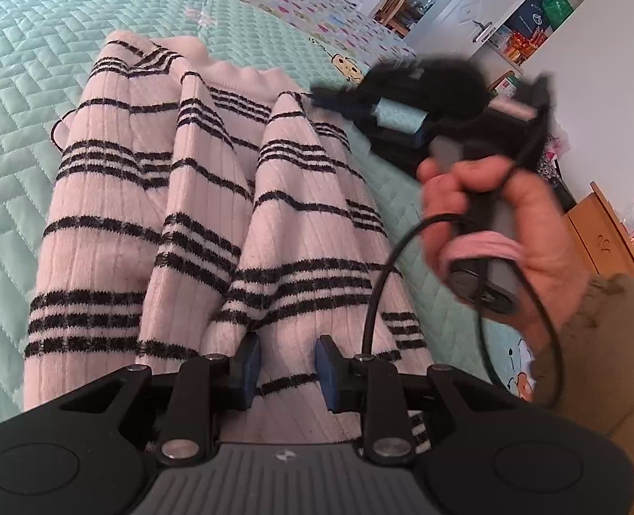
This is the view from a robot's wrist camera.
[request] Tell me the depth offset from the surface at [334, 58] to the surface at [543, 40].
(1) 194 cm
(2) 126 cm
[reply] 2
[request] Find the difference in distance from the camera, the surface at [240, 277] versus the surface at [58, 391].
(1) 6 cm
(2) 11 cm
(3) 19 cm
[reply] 1
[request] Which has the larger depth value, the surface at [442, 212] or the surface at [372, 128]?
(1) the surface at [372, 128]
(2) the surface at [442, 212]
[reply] 1
